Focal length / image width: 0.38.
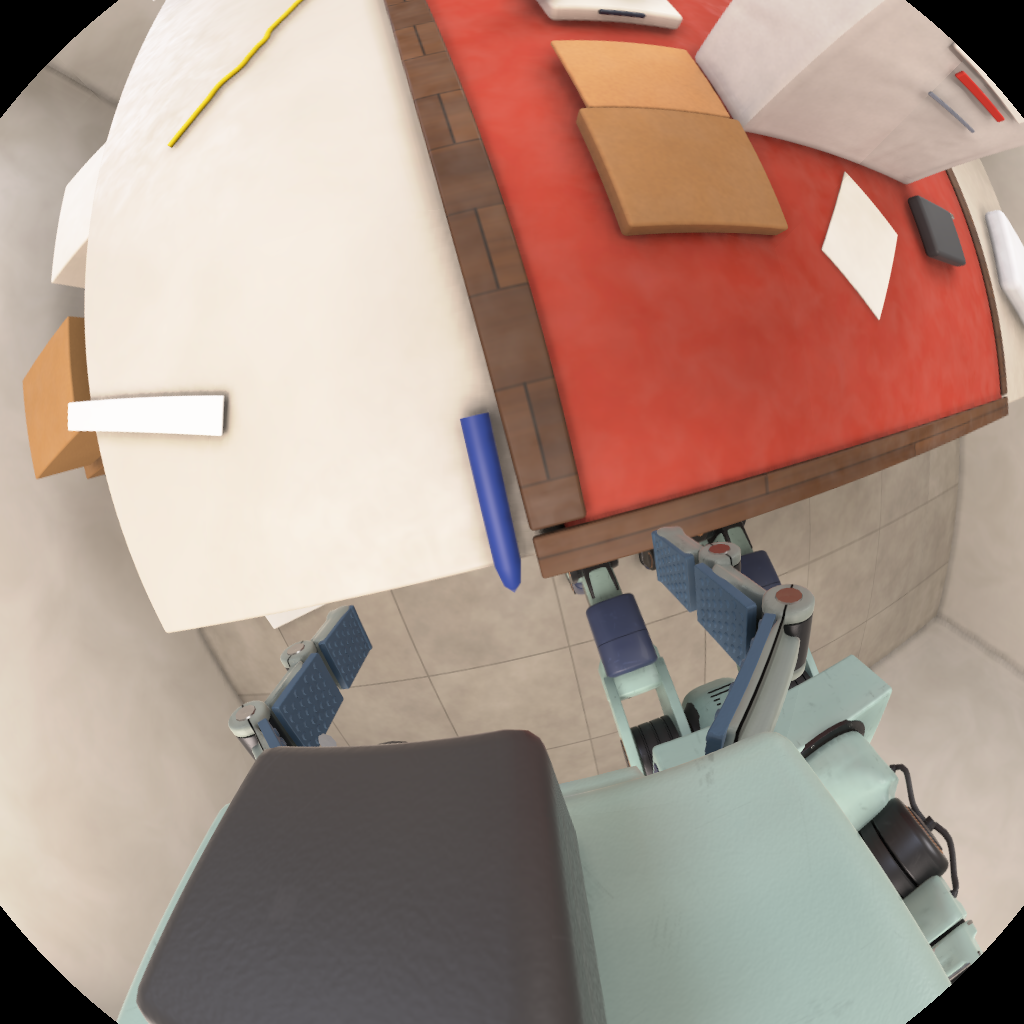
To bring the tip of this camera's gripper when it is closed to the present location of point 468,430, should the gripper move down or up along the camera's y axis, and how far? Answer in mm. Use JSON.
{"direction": "up", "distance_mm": 101}

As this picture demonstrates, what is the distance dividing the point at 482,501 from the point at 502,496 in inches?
0.66

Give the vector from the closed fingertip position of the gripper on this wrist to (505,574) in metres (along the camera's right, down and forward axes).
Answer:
(-0.002, 0.017, 0.163)

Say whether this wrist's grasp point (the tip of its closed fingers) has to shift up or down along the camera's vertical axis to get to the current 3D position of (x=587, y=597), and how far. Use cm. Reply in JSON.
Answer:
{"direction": "down", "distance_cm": 11.1}

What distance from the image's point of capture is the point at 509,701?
1295 mm

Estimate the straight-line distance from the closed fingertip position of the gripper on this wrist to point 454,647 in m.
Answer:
1.151

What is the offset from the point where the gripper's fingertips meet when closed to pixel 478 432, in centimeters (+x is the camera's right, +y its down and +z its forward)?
(-2.2, -9.9, 12.9)

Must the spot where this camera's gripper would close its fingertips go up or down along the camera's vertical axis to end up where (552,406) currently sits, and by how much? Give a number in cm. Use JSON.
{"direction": "up", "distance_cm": 12.0}

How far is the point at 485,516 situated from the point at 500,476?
0.035 metres

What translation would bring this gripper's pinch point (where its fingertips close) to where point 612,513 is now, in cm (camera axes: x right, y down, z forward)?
(9.1, -3.6, 16.2)

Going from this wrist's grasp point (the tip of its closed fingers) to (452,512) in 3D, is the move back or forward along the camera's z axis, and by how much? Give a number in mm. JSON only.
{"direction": "forward", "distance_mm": 169}

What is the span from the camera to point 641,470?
32.1 centimetres

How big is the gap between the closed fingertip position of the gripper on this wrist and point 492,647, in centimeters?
114.0

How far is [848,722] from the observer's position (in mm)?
237

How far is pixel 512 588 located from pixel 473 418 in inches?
5.91

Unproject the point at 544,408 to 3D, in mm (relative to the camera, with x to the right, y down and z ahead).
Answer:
(26, -81, 298)

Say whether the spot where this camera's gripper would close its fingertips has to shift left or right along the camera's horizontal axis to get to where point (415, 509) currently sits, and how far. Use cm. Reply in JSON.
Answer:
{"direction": "left", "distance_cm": 8.1}

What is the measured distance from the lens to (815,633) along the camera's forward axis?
1.299 m

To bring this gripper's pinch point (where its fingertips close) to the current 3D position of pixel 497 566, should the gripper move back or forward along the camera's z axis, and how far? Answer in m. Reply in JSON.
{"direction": "forward", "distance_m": 0.163}

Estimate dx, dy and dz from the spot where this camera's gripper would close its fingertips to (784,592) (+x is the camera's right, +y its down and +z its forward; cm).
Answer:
(7.9, -1.5, -8.0)
